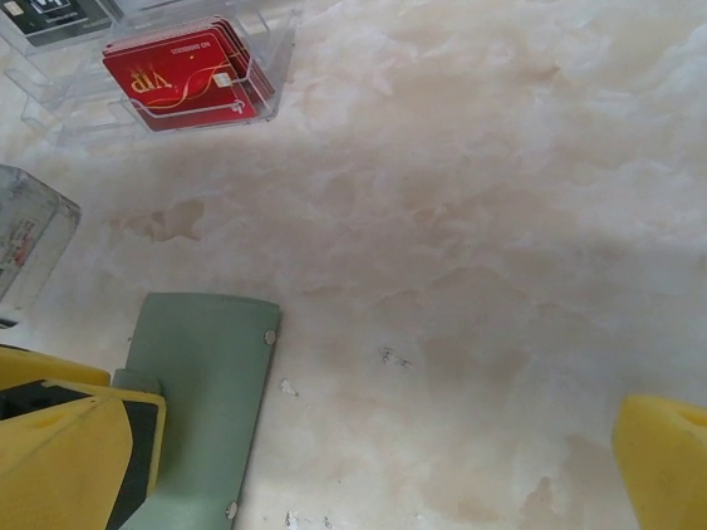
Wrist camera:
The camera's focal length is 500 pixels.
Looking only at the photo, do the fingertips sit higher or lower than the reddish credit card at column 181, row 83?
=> In the photo, the fingertips appear lower than the reddish credit card at column 181, row 83.
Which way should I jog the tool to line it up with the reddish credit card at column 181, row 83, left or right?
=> From what I can see, left.
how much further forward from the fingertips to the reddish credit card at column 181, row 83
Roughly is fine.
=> About 9 in.
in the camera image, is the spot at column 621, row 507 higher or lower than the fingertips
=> In the camera image, the spot at column 621, row 507 appears lower than the fingertips.
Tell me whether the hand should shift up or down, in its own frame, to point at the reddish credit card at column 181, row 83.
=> Move up.
